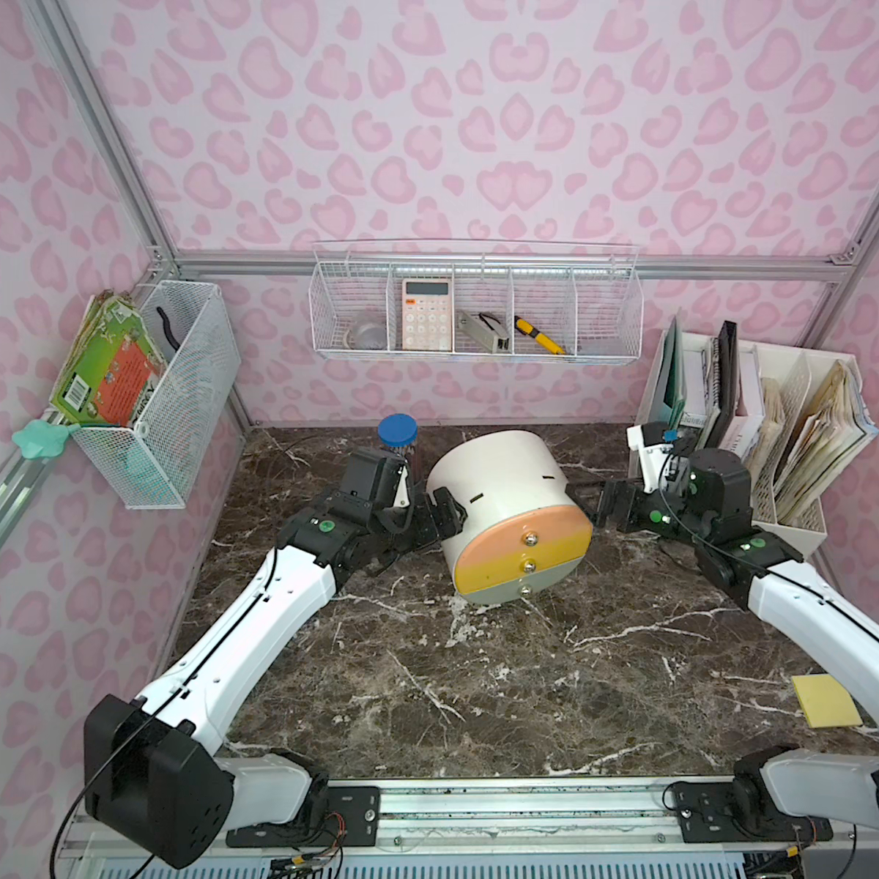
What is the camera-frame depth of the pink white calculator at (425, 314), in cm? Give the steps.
Edges: (425, 278), (425, 351)
Physical size ~ 12.6 cm
Apparent size = 351 - 278 = 73 px
Focal length ~ 550 px
Depth = focal length * physical size / apparent size = 550 * 12.6 / 73 = 94.9 cm
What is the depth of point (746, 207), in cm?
91.7
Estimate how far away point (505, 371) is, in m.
1.175
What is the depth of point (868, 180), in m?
0.880
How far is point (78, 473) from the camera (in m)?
0.781
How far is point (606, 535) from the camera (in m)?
1.044
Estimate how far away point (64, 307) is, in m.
0.745
